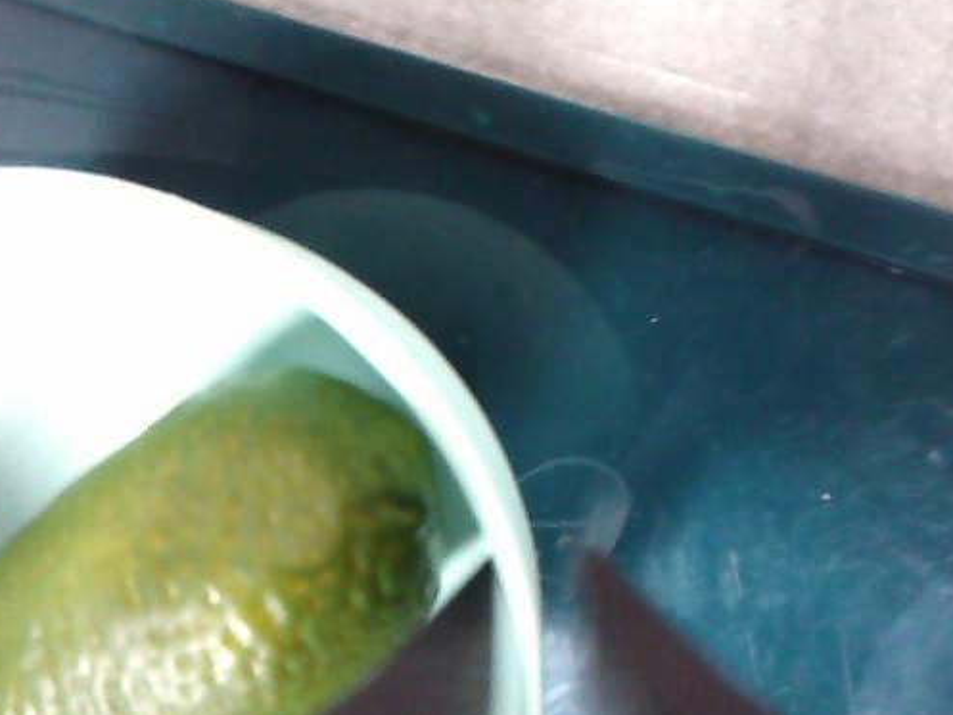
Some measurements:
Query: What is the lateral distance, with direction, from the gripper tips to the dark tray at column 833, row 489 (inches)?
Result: right 1.8 inches
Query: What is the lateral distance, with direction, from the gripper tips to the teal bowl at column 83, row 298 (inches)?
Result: left 2.9 inches
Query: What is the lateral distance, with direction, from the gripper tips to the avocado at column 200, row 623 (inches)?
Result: left 1.7 inches
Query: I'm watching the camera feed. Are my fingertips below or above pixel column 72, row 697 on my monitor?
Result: above
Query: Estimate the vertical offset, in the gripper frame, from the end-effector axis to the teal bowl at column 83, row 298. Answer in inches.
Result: up 1.3 inches
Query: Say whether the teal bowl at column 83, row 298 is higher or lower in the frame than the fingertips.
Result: higher
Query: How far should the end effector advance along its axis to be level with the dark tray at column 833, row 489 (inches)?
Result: 0.8 inches
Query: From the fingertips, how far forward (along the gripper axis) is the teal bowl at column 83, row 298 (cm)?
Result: 2.8 centimeters
